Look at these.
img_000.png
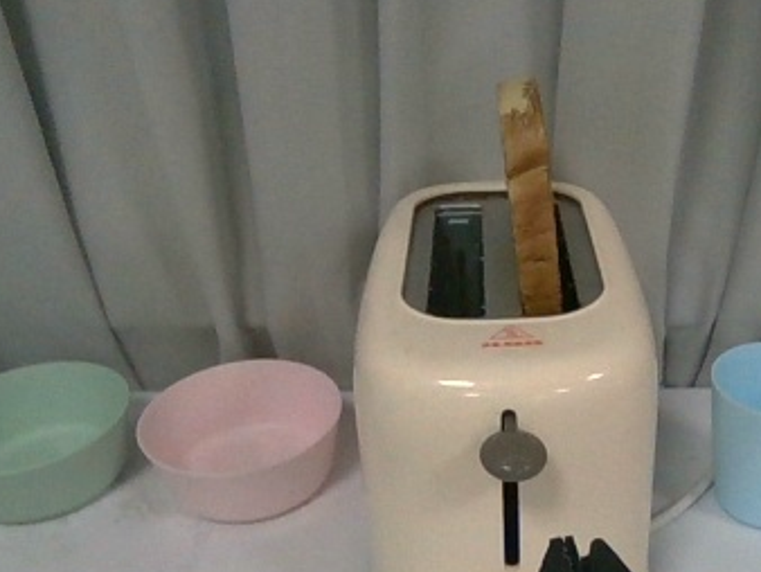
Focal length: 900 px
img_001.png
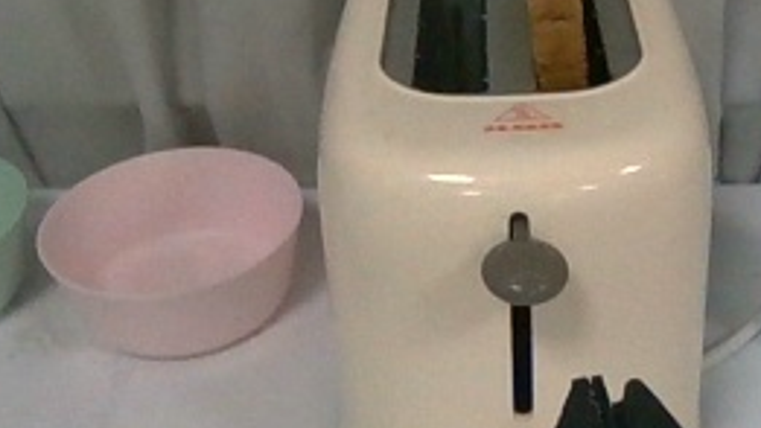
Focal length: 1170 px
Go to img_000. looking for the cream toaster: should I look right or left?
Right.

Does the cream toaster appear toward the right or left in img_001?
Right.

